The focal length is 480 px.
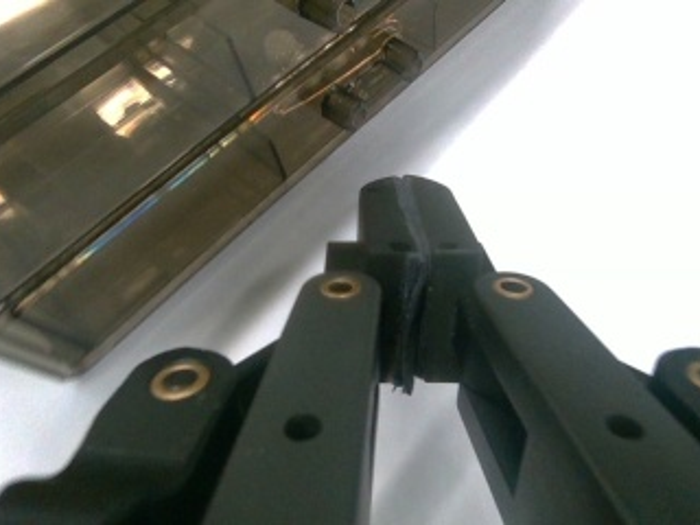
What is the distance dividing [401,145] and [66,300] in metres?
0.10

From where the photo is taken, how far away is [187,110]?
0.348 feet

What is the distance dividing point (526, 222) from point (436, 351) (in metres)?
0.07

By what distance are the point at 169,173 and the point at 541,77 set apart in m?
0.12

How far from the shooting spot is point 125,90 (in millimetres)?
94

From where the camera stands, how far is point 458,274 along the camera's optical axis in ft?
0.26

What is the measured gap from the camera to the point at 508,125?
5.86 inches

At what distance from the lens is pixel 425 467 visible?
110mm

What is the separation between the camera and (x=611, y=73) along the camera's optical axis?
154 millimetres

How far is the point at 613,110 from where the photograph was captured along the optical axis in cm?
14.7

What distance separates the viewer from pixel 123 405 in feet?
0.19

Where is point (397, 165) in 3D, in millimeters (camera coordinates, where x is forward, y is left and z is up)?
(148, -15, 30)

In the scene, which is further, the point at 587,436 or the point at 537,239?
the point at 537,239

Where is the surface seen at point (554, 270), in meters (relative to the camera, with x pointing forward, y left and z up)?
(0.126, -0.055, -0.002)

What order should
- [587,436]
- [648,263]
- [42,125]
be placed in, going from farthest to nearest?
[648,263] → [42,125] → [587,436]

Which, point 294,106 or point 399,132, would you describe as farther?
point 399,132

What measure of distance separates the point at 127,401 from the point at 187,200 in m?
0.07

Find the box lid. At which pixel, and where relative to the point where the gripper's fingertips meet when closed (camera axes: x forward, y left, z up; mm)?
(125, 143), offset (-7, 55, 20)
